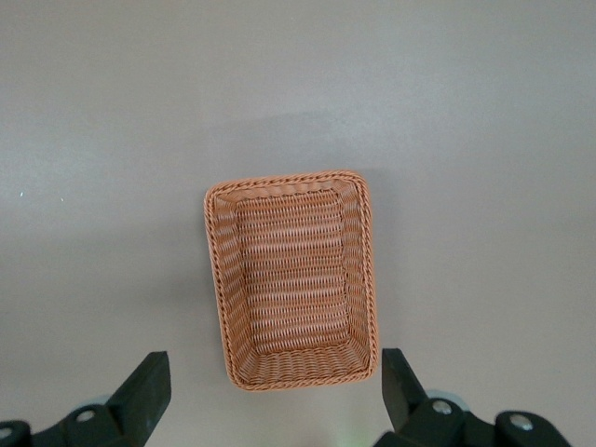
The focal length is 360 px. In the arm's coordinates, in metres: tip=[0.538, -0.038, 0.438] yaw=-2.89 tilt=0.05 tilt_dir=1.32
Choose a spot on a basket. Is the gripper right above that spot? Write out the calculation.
Basket: at (289, 237)
Spot straight below the gripper: (297, 219)
Error right in the image ≈ -0.014 m
Error up in the image ≈ -0.029 m
Image right, in the arm's axes = (cos(yaw), sin(yaw)) = (cos(-2.89), sin(-2.89)) = (-0.969, -0.249)
Image up, in the arm's axes = (-sin(yaw), cos(yaw)) = (0.249, -0.969)
Move = error right * image right + error up * image up = -0.014 * (-0.969, -0.249) + (-0.029) * (0.249, -0.969) = (0.006, 0.032) m
Goal = tip + move = (0.538, -0.038) + (0.006, 0.032) = (0.544, -0.006) m
Length of the move = sqrt(0.006^2 + 0.032^2) = 0.033 m
Lined up (within 0.02 m)? 0.033 >= 0.02, so no
